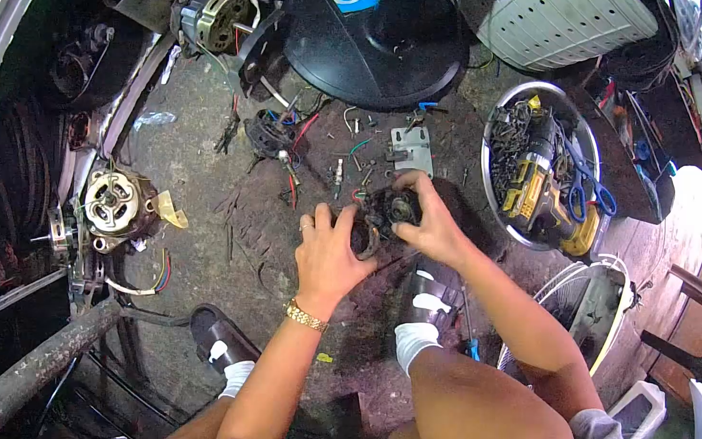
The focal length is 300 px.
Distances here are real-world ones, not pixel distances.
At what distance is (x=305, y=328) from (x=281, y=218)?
9.46 inches

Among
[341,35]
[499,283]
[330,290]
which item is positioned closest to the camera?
[499,283]

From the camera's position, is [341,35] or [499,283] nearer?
[499,283]

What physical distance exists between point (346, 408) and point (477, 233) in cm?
49.4

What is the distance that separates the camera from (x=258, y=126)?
16.37 inches

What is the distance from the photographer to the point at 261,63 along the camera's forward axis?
46.6 cm

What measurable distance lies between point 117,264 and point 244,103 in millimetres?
470

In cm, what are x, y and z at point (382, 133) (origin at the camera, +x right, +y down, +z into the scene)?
(5.6, -14.8, 49.4)

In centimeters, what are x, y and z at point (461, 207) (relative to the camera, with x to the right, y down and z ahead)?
(20.5, -2.3, 52.3)

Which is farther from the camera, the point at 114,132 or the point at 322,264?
the point at 114,132

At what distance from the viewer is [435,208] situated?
36.1 cm

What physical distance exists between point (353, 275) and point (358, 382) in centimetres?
36.0

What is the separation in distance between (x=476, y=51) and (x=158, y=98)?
640 mm

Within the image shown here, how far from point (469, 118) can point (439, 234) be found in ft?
0.90

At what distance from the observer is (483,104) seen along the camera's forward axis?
0.49 meters

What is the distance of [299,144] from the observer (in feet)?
1.62

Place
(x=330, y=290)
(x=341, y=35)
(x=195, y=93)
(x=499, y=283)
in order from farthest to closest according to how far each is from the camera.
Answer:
(x=195, y=93)
(x=341, y=35)
(x=330, y=290)
(x=499, y=283)

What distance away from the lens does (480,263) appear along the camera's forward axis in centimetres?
33.6

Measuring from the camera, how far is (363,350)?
586 millimetres

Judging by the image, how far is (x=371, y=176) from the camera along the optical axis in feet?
1.66

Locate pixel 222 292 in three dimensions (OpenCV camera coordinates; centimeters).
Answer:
(-26.1, 15.0, 55.0)

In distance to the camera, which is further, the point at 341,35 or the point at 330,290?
the point at 341,35

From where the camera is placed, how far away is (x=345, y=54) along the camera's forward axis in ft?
1.36
